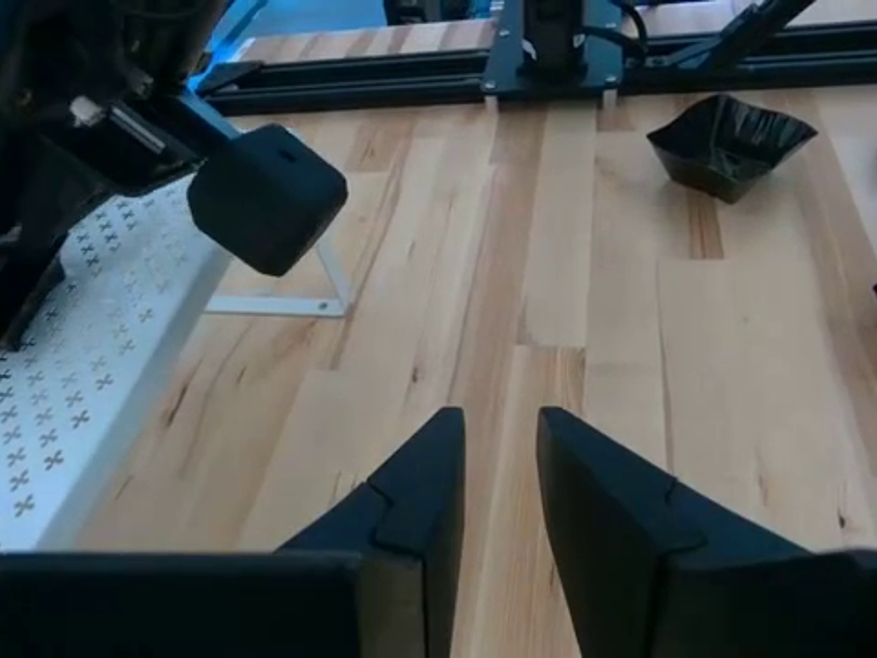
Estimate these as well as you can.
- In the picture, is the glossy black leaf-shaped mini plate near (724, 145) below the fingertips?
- no
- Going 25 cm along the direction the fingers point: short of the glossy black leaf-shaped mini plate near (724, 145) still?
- yes
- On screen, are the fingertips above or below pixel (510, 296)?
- below
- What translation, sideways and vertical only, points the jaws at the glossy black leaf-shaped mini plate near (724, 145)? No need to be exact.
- 20 cm to the right, 4 cm up
